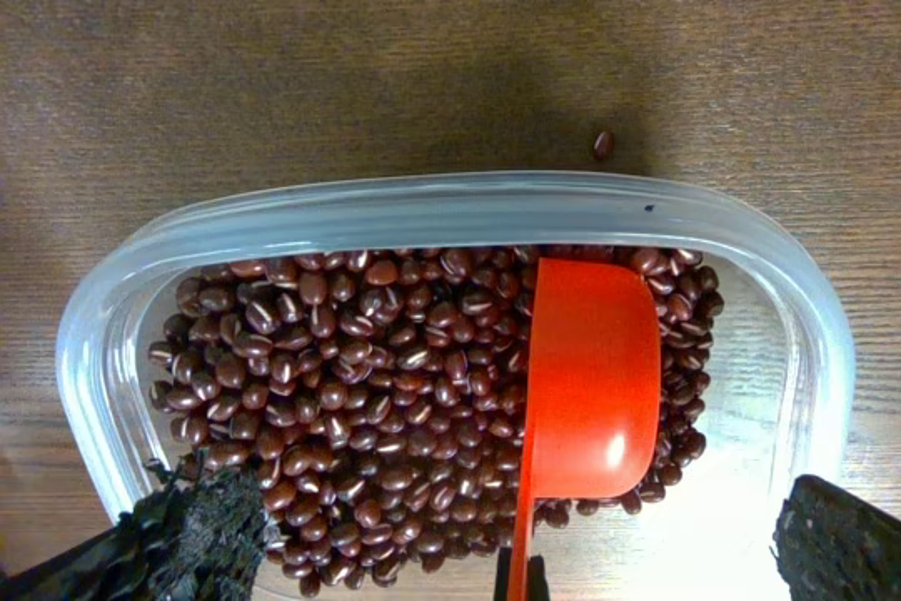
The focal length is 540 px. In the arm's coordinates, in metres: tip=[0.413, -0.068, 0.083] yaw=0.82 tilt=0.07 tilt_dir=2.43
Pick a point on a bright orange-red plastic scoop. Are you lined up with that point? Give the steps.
Bright orange-red plastic scoop: pixel (594, 328)
Going straight down, the gripper lands at: (529, 436)
Gap right in the image ≈ 0.014 m
Gap up in the image ≈ 0.020 m
Image right, in the arm's axes = (cos(yaw), sin(yaw)) = (cos(0.82), sin(0.82)) = (0.682, 0.731)
Image up, in the arm's axes = (-sin(yaw), cos(yaw)) = (-0.731, 0.682)
Move = gap right × image right + gap up × image up = 0.014 × (0.682, 0.731) + 0.020 × (-0.731, 0.682) = (-0.005, 0.024) m
New position = tip + move = (0.413, -0.068) + (-0.005, 0.024) = (0.408, -0.044) m
Distance to move = √((-0.005)² + 0.024²) = 0.025 m
Lined up (within 0.02 m)? 0.025 ≥ 0.02, so no
